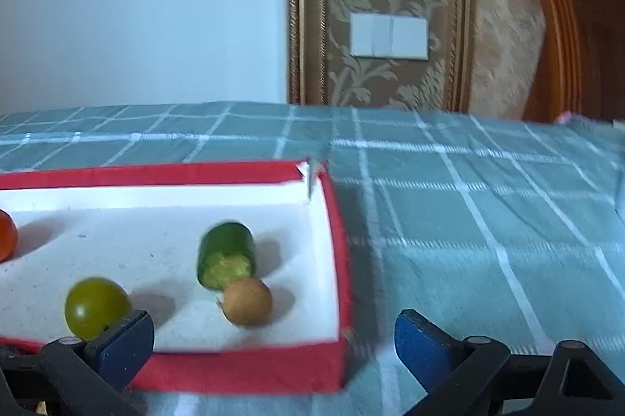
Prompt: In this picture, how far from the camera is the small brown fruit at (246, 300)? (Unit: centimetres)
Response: 20.5 cm

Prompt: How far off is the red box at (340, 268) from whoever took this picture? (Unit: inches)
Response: 8.3 in

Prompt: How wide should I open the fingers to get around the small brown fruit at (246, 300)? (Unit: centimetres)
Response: 2.7 cm

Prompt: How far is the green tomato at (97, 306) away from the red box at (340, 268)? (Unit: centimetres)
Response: 12.0 cm

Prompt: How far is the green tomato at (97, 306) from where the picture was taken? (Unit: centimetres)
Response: 18.8 cm

